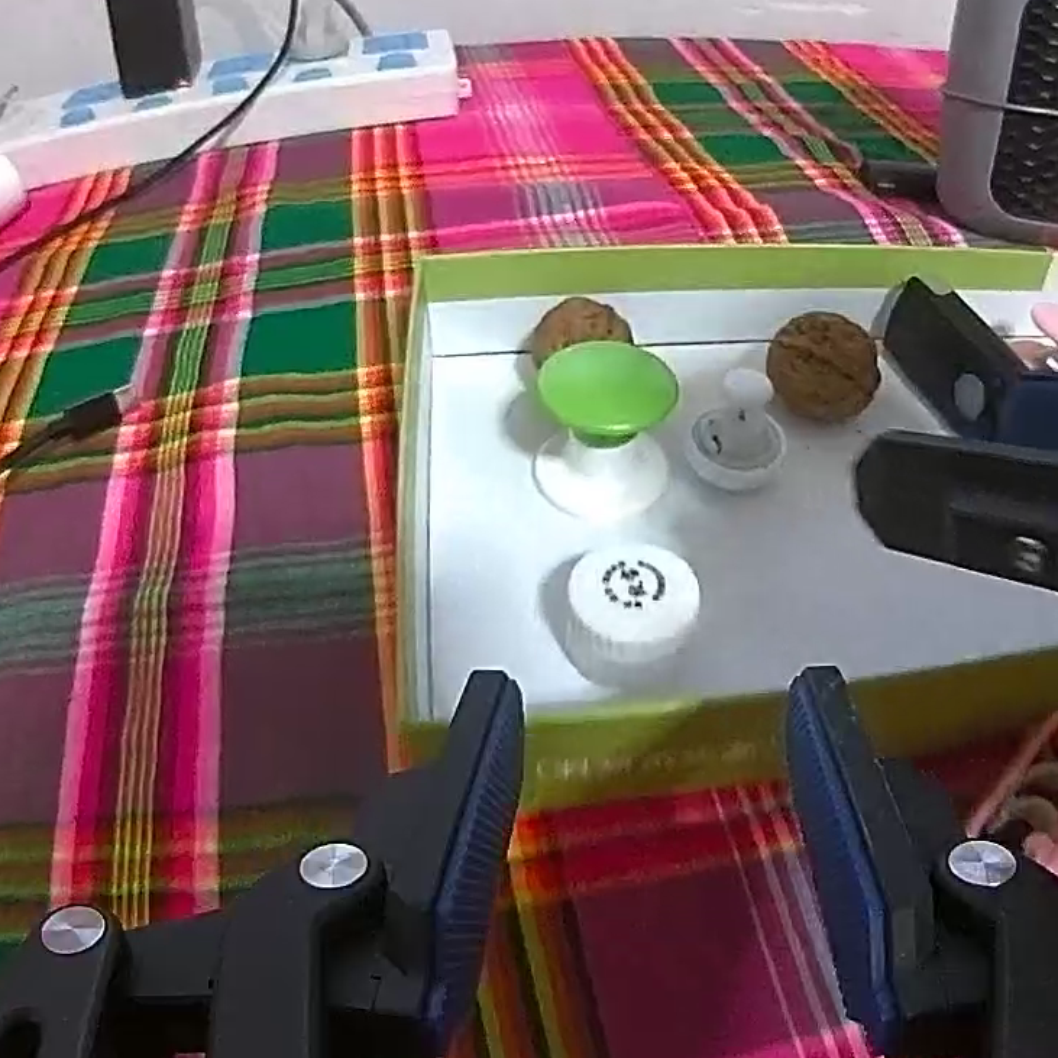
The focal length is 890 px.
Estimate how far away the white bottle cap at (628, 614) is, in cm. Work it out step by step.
Physical span ≈ 2.6 cm
Endpoints: (568, 614), (698, 614)
Apparent span = 698 - 568 = 130 px
Depth = focal length × physical span / apparent span = 890 × 2.6 / 130 = 17.8 cm
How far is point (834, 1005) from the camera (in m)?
0.137
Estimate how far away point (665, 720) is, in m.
0.142
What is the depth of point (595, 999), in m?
0.136
